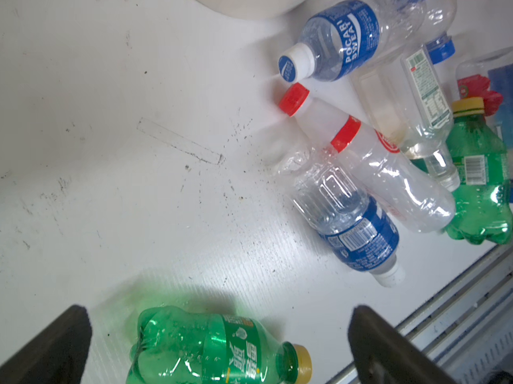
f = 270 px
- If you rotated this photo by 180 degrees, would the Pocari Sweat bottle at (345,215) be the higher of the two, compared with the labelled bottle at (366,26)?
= yes
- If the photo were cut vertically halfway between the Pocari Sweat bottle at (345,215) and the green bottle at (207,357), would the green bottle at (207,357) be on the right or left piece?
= left
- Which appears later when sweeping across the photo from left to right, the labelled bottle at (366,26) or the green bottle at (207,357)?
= the labelled bottle
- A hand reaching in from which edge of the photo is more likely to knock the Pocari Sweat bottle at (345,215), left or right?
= right
